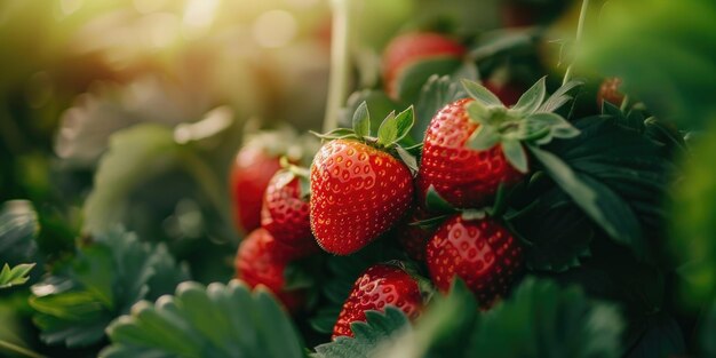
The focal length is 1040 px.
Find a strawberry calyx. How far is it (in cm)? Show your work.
Position in the image: (518, 120)
Edge pixels: (470, 119), (578, 129)
Size in the image = sqrt((578 - 470)^2 + (129 - 119)^2) = 108 px
Actual size: about 3.2 cm
Distance = focal length * actual size / size in the image = 1040 * 3.2 / 108 = 30.8 cm
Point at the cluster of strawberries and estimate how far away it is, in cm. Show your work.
Position in the image: (400, 191)
Edge pixels: (236, 267), (565, 122)
Size in the image = sqrt((565 - 236)^2 + (267 - 122)^2) = 360 px
Actual size: about 11.4 cm
Distance = focal length * actual size / size in the image = 1040 * 11.4 / 360 = 32.9 cm
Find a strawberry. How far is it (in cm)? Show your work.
Position in the image: (486, 142)
Edge pixels: (418, 185), (575, 85)
Size in the image = sqrt((575 - 418)^2 + (185 - 85)^2) = 186 px
Actual size: about 5.6 cm
Distance = focal length * actual size / size in the image = 1040 * 5.6 / 186 = 31.3 cm
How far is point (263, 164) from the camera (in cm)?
41.5
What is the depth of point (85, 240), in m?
0.381
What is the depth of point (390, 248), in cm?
34.5
